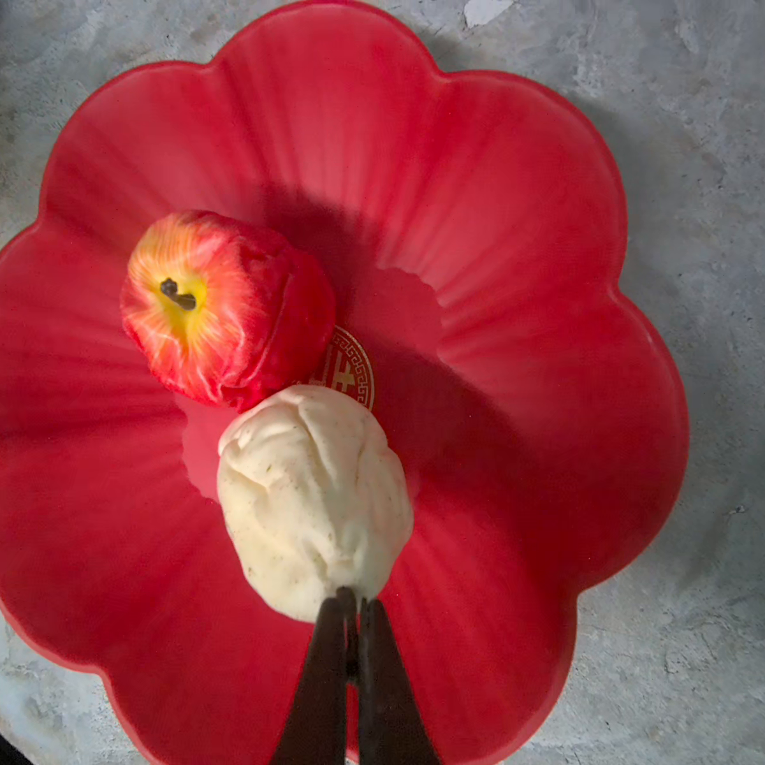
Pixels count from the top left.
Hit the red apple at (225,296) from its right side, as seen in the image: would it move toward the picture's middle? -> No.
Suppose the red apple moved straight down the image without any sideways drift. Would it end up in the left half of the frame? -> Yes.
